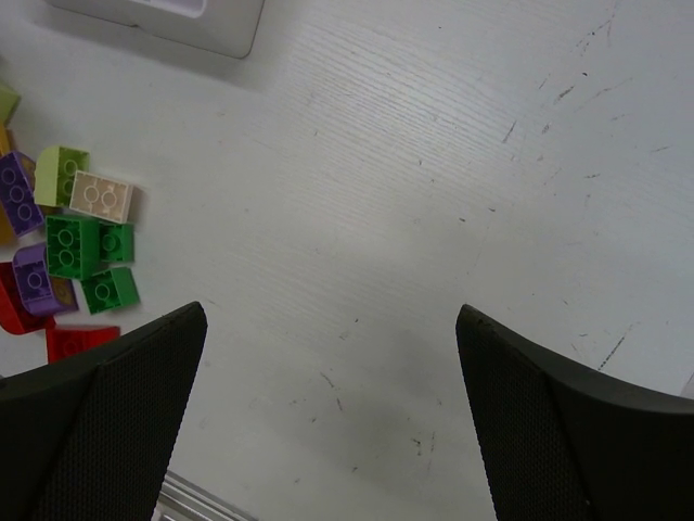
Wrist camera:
fingertip-to-green brick near (110, 290) lateral offset:
left 186 mm
remaining stroke from fingertips to the green brick near (110, 290):
117 mm
the small tan plastic brick near (102, 198) lateral displacement from the jaws:
left 188 mm
the yellow-green lego near (59, 163) left-right offset from the jaws:
left 219 mm
